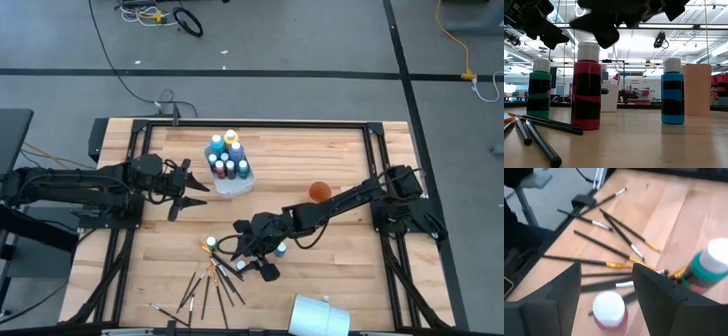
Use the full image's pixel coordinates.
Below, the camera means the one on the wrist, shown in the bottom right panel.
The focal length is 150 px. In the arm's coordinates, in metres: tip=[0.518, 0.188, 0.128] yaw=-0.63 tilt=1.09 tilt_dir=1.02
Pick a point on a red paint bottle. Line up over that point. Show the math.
Red paint bottle: pixel (609, 307)
Going straight down, the gripper lands at: (611, 295)
Offset right in the picture: about -0.002 m
Offset up in the picture: about -0.010 m
Picture right, in the arm's axes = (cos(yaw), sin(yaw)) = (cos(-0.63), sin(-0.63)) = (0.808, -0.589)
Picture up, in the arm's axes = (-sin(yaw), cos(yaw)) = (0.589, 0.808)
Move = offset right * picture right + offset up * picture up = -0.002 * (0.808, -0.589) + (-0.010) * (0.589, 0.808) = (-0.008, -0.007) m
Target = tip + move = (0.518, 0.188) + (-0.008, -0.007) = (0.510, 0.181) m
Length of the move = sqrt((-0.008)^2 + (-0.007)^2) = 0.011 m
Lined up before the move (within 0.02 m)? 0.011 < 0.02, so yes
